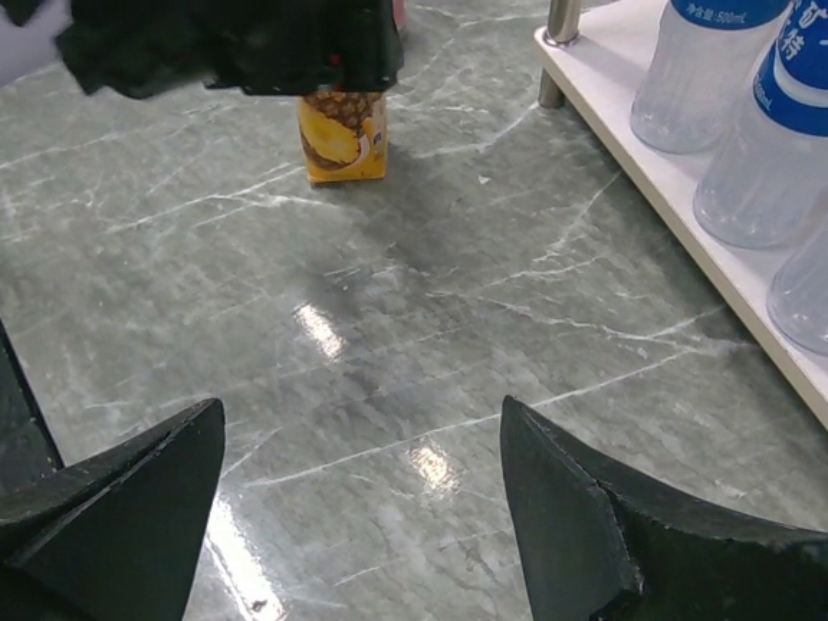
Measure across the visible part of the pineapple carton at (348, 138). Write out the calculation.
True span ~ 7.1 cm
Endpoints: (301, 138), (385, 138)
Span in pixels = 385 - 301 = 84 px
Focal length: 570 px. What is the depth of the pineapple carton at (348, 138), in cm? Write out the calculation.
Distance from the camera = focal length * true span / span in pixels = 570 * 7.1 / 84 = 48.2 cm
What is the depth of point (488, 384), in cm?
41.0
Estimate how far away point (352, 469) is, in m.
0.394
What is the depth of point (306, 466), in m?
0.400
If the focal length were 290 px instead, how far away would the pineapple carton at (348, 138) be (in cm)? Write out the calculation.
Distance from the camera = focal length * true span / span in pixels = 290 * 7.1 / 84 = 24.5 cm
